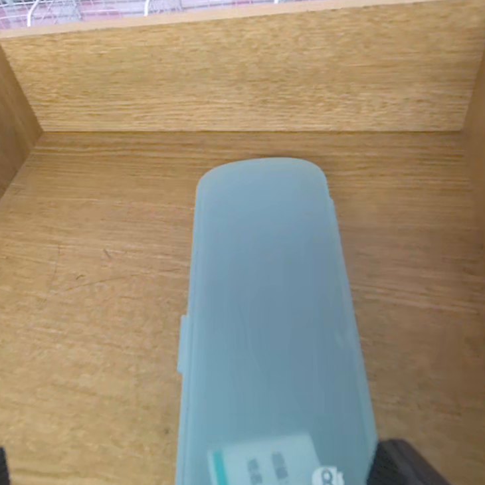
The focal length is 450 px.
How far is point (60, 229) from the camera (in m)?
0.291
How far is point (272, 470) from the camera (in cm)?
16.2
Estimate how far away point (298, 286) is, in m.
0.209
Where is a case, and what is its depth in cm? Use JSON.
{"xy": [273, 335], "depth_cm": 19.6}
